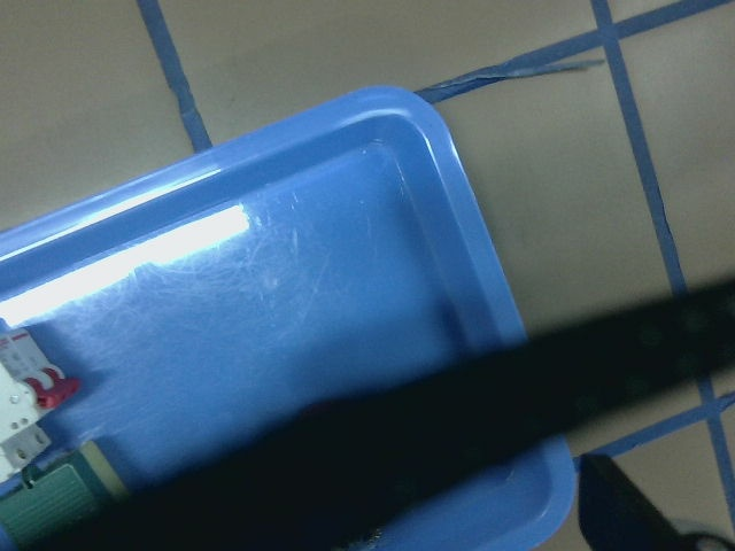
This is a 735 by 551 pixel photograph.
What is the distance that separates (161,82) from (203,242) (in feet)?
0.278

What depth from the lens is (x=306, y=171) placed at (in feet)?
0.946

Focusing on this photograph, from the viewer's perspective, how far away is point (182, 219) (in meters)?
0.281

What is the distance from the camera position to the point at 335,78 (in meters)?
0.286

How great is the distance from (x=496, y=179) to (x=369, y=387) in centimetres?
14.0

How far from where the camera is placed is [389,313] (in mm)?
303

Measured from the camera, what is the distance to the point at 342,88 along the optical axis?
0.943 ft

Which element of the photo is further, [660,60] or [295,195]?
[660,60]

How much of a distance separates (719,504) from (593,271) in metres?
0.183

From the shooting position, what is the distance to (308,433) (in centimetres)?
30.2

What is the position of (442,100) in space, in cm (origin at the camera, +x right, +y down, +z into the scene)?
(4.0, -9.8, 29.6)

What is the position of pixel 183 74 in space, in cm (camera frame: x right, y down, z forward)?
(-9.7, -10.5, 27.5)

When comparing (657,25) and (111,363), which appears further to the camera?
(657,25)

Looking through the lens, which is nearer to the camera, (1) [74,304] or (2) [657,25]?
(1) [74,304]

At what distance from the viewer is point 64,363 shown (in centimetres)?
27.9

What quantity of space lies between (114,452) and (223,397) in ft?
0.211

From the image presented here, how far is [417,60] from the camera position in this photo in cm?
29.2

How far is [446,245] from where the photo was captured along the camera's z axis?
29.4 centimetres

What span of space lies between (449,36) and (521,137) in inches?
2.71

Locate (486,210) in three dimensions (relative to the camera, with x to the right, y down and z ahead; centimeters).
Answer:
(6.6, -3.9, 30.6)

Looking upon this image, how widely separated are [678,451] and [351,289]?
0.235 meters
